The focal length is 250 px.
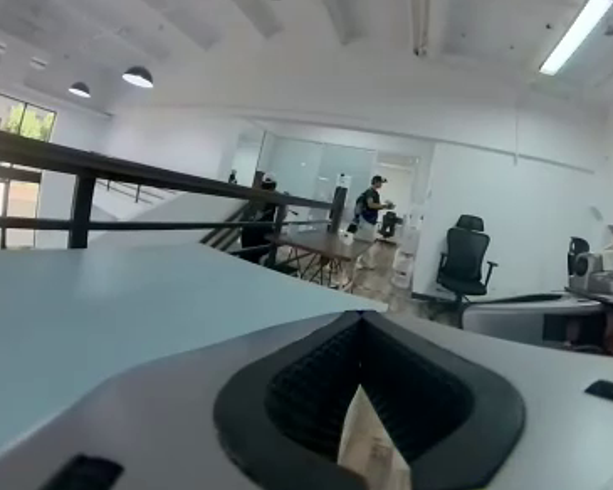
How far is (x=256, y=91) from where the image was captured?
12.260 feet

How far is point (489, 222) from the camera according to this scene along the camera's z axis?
2.75 meters

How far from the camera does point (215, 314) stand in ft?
1.99

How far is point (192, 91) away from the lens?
13.938 feet

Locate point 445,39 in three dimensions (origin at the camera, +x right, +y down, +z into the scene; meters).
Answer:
(1.796, -2.693, 2.297)

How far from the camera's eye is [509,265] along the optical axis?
2.69 meters

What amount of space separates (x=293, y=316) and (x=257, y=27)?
4351 mm

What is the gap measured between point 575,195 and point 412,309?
8.931 ft

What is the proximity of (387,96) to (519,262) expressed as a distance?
2936 millimetres

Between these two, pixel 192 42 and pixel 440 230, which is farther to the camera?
pixel 192 42

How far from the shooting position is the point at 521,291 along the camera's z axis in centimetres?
265.5

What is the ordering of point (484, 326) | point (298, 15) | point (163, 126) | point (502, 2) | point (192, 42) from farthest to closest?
1. point (163, 126)
2. point (192, 42)
3. point (298, 15)
4. point (502, 2)
5. point (484, 326)

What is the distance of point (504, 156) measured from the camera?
2545 millimetres

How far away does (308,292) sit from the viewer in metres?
0.84

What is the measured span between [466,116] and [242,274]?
3.37 metres

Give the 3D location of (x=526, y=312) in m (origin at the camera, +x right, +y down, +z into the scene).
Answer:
(0.141, 0.054, 0.132)

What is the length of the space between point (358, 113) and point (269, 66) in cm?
184.7

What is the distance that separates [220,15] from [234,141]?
221.1 centimetres

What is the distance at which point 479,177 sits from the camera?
2733 mm

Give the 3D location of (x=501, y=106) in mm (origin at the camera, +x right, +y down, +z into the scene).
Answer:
(2578, -1760, 2393)

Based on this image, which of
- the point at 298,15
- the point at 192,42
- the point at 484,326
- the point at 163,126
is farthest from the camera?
the point at 163,126

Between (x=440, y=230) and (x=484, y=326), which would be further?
(x=440, y=230)

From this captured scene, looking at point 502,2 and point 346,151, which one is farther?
point 346,151
